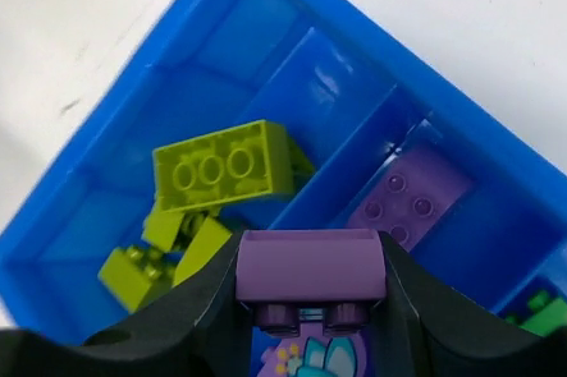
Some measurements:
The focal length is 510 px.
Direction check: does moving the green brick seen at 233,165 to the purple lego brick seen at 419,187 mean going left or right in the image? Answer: right
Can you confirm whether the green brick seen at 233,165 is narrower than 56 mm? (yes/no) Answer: yes
